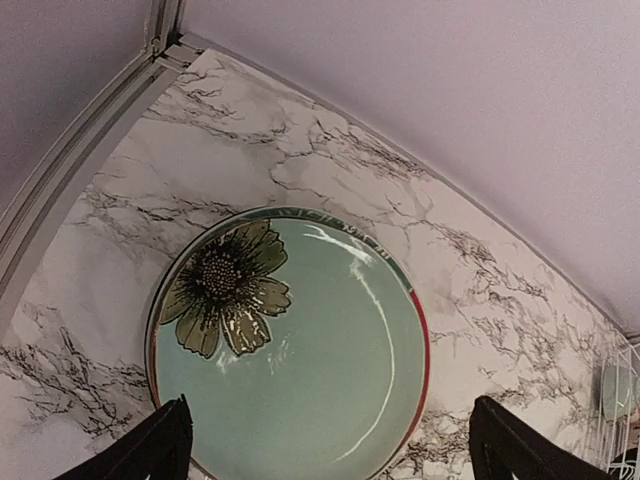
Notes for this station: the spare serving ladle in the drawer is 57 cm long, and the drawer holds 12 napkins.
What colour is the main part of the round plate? Pale green
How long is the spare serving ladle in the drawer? The spare serving ladle is 57 cm long.
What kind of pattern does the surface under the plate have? Marble-like dark veining
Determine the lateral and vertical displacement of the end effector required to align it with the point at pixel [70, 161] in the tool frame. Left 0.214 m / up 0.060 m
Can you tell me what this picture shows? A round pale green plate with a flower design sits on a white marble-patterned surface, with a wire rack partly visible at the right and dark gripper tips at the bottom.
